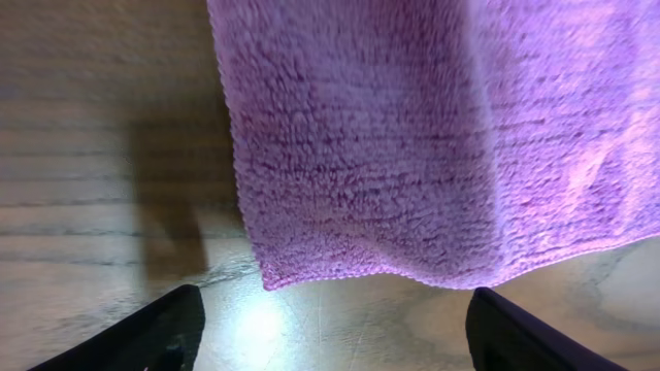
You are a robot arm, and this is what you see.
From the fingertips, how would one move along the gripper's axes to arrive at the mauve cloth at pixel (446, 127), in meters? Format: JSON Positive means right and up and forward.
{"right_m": 0.037, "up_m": 0.042, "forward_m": 0.033}
